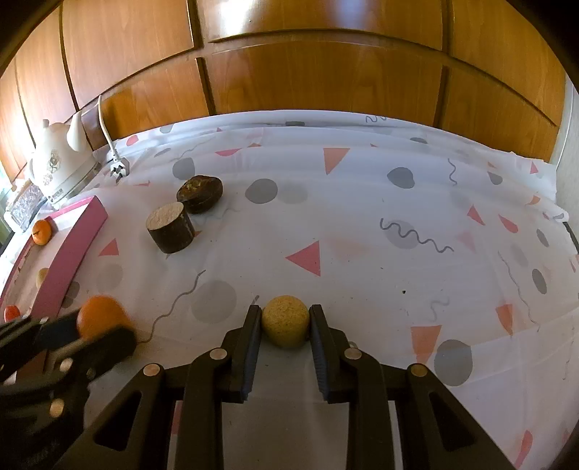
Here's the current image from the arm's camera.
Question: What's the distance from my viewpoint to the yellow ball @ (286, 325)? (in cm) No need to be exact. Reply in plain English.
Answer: The camera is separated from the yellow ball @ (286, 325) by 10 centimeters.

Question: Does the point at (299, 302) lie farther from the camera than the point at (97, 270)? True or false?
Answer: false

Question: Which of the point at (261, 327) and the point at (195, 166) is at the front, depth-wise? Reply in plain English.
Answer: Of the point at (261, 327) and the point at (195, 166), the shallower in depth is the point at (261, 327).

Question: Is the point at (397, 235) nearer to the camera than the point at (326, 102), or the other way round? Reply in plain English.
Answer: Of the point at (326, 102) and the point at (397, 235), the camera is closer to the point at (397, 235).

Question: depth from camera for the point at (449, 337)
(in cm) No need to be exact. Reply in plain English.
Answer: The depth of the point at (449, 337) is 10 centimeters.

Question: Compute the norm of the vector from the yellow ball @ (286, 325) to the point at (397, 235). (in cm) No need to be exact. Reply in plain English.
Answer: Straight-line distance, the yellow ball @ (286, 325) to the point at (397, 235): 11 centimeters.

